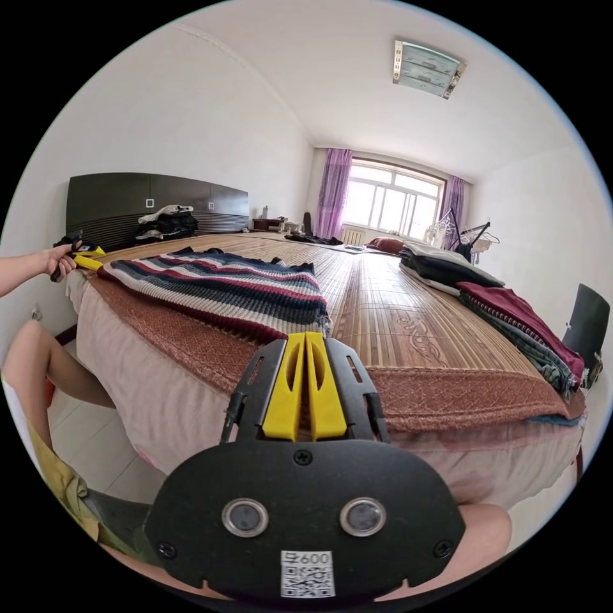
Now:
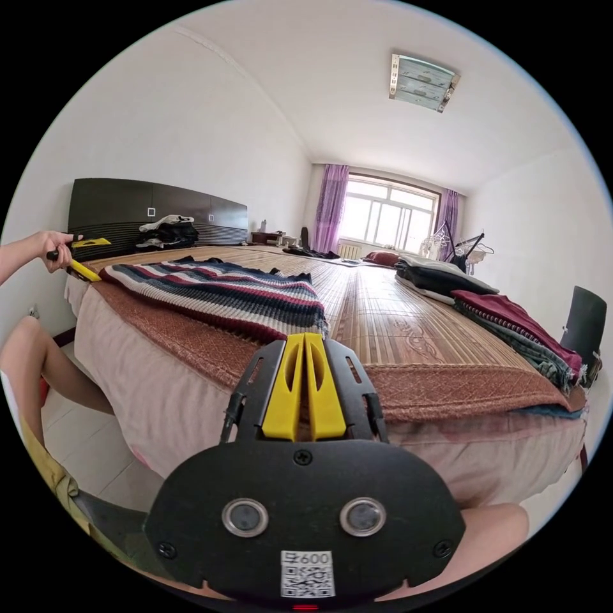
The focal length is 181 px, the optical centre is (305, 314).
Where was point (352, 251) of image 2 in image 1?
[356, 237]
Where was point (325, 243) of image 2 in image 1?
[328, 229]
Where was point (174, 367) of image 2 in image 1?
[171, 370]
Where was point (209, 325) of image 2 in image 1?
[206, 324]
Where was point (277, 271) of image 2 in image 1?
[278, 261]
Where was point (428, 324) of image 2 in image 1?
[432, 321]
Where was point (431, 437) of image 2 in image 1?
[430, 445]
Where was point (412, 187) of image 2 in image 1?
[417, 172]
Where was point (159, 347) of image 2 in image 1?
[156, 349]
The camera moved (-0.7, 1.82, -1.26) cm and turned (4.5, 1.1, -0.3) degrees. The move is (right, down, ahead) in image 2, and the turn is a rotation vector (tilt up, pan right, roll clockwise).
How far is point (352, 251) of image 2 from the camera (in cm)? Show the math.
In image 1: (356, 237)
Lens distortion: small
Corrected for the turn = (356, 237) rotated by (-4.5, -1.1, 0.3) degrees = (351, 254)
Disparity in y = 254 - 251 = 3 px, too small to triangulate
Estimated depth ~ 522.4 cm
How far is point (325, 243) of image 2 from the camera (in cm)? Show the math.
In image 1: (328, 229)
Lens distortion: small
Corrected for the turn = (328, 229) rotated by (-4.5, -1.1, 0.3) degrees = (324, 246)
Disparity in y = 246 - 243 = 3 px, too small to triangulate
Estimated depth ~ 525.4 cm
